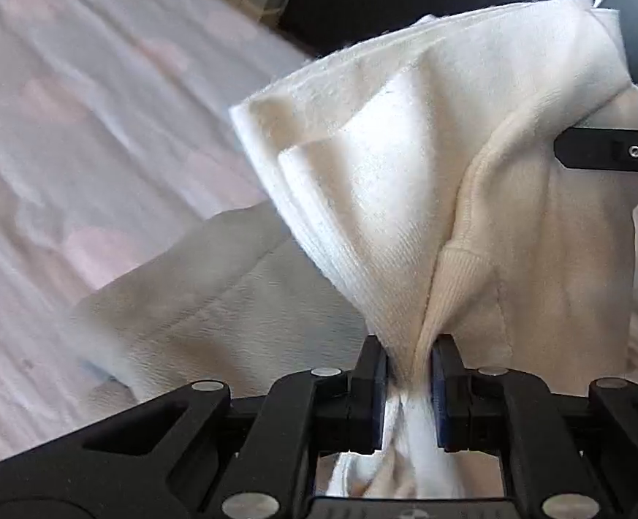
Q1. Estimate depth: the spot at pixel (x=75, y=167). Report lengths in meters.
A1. It's about 0.390 m away.

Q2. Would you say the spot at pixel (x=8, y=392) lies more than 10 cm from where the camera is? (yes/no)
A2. Yes.

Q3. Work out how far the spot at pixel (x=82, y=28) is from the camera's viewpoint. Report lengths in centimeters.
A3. Depth: 51.1 cm.

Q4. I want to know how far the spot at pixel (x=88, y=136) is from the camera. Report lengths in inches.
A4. Its depth is about 16.4 in.

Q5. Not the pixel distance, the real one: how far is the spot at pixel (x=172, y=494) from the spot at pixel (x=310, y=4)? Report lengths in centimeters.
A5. About 180.6 cm.

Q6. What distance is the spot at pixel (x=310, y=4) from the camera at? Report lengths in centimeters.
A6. I'd estimate 165.3 cm.

